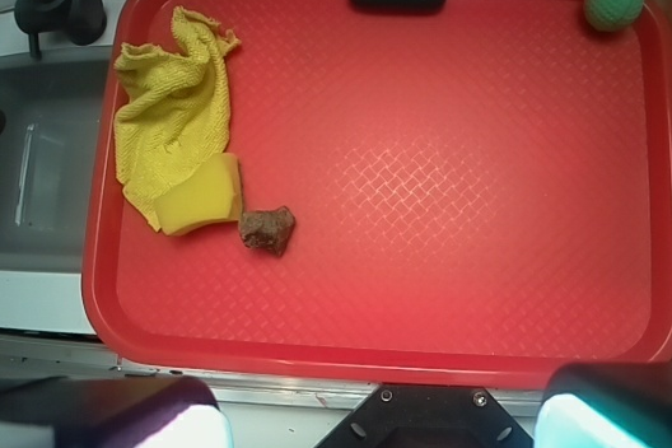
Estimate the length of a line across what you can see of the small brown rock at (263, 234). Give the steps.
Physical span ≈ 2.5 cm
Endpoints: (259, 248), (271, 211)
Span in pixels = √((271 - 259)² + (248 - 211)²) = 39 px
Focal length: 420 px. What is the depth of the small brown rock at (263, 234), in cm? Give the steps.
Depth = focal length · physical span / span in pixels = 420 · 2.5 / 39 = 26.9 cm
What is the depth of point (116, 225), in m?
0.277
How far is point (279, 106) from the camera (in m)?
0.288
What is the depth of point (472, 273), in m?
0.274
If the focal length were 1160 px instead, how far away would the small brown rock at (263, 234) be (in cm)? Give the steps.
Depth = focal length · physical span / span in pixels = 1160 · 2.5 / 39 = 74.4 cm
